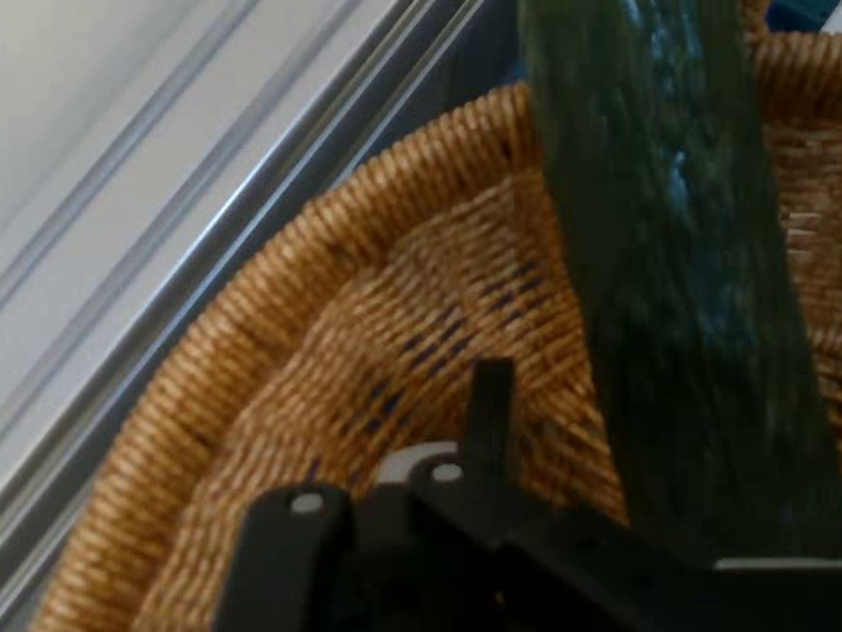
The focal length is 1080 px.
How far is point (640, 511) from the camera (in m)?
0.204
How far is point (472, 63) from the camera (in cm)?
37.5
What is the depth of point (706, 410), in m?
0.193
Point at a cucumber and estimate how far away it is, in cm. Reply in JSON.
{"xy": [647, 113], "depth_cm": 19.3}
